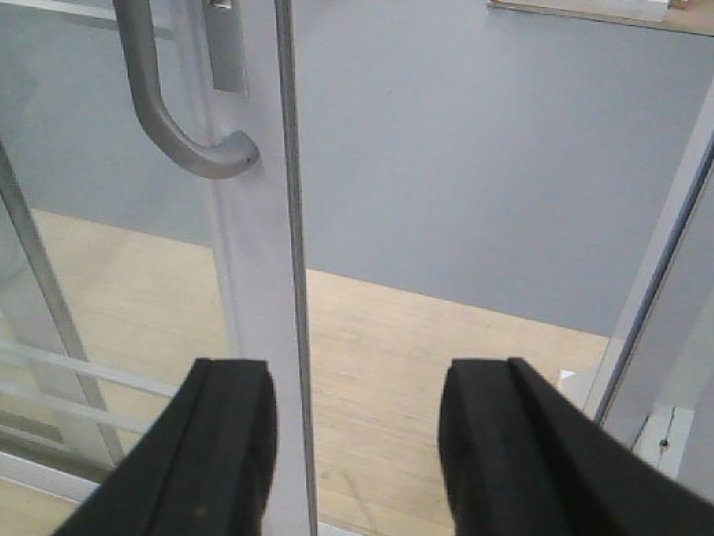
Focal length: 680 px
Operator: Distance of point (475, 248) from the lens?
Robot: Estimated at 154.3 cm.
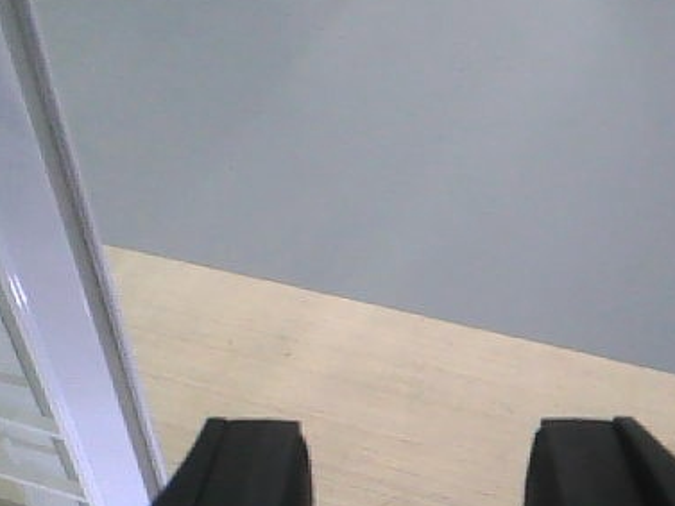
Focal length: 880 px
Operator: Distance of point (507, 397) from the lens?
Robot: Estimated at 129.2 cm.
